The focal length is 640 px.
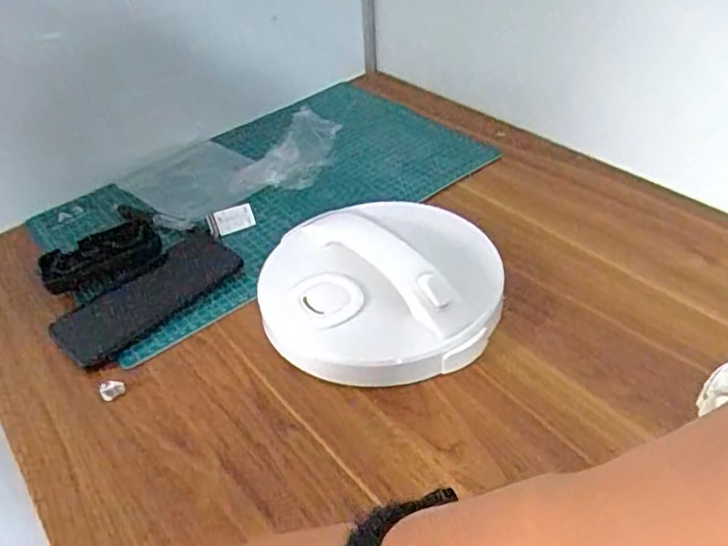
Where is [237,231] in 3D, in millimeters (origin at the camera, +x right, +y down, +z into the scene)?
(-126, -41, 639)

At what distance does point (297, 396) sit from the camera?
47.9 cm

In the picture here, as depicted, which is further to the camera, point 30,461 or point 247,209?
point 247,209

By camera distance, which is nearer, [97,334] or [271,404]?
[271,404]

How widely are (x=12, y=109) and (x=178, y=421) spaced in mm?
586

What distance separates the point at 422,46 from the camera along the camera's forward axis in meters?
1.08

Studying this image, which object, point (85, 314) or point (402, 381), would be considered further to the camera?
point (85, 314)

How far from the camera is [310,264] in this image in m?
0.54

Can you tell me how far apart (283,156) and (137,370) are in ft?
0.96

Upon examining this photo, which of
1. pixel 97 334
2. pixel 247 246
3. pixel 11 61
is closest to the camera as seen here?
pixel 97 334

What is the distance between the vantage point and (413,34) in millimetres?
1052

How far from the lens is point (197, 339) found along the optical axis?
1.742 ft

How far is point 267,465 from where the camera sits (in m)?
0.44

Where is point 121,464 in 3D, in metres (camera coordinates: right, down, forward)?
(-0.169, 0.133, 0.447)

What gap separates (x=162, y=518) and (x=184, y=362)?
0.435 feet

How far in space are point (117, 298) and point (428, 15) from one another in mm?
702

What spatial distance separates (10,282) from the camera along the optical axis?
2.038ft

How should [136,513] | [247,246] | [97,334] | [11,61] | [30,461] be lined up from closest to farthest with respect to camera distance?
[136,513] < [30,461] < [97,334] < [247,246] < [11,61]

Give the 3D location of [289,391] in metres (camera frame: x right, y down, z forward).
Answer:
(-0.056, 0.090, 0.482)

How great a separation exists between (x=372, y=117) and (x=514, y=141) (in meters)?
0.18

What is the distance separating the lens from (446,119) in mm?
770

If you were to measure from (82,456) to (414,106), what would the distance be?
1.803ft

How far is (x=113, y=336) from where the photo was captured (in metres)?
0.55
